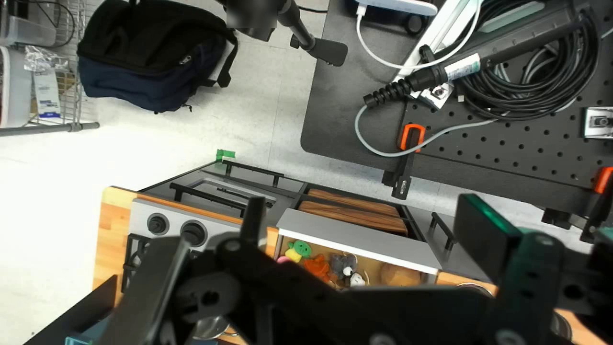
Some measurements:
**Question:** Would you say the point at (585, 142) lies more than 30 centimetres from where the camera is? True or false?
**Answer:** True

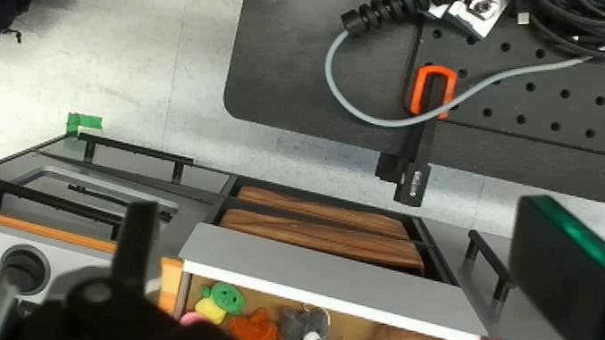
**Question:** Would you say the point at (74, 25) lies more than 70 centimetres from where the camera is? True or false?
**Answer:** True

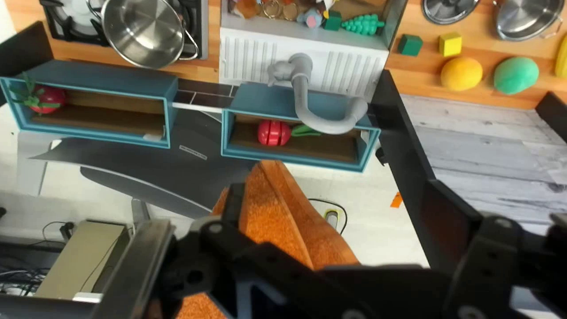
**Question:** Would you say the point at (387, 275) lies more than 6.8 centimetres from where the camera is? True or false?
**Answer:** True

